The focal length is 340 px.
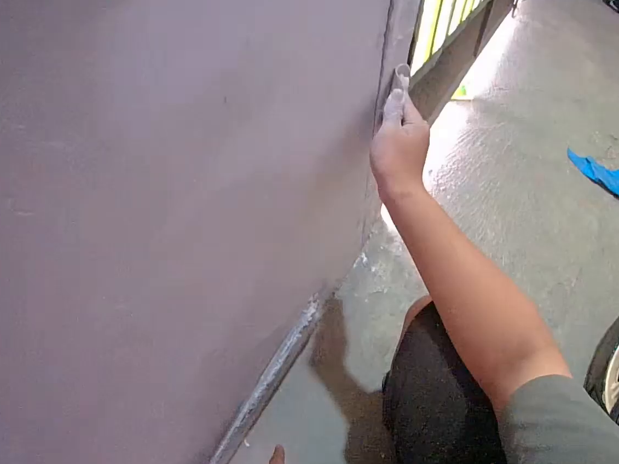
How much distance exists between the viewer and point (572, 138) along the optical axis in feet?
3.028

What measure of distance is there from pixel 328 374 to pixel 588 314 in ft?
2.426

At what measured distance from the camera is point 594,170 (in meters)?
0.860

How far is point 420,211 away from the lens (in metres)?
0.330

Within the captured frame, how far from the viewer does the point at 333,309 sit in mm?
794

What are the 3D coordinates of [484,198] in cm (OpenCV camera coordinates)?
(48.2, -10.1, 85.0)

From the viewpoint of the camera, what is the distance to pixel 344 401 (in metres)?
0.683

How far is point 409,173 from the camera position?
34.0cm

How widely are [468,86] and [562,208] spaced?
53.7cm

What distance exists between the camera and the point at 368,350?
73.0 centimetres

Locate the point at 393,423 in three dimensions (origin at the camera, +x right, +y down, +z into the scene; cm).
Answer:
(10.4, 25.8, 39.2)

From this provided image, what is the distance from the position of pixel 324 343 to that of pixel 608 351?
29.44 inches

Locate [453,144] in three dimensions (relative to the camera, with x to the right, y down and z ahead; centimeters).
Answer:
(42.8, -27.7, 94.5)

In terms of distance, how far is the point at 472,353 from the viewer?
0.285 meters

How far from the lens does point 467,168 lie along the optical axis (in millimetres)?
903

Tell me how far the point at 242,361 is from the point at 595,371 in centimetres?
85.9
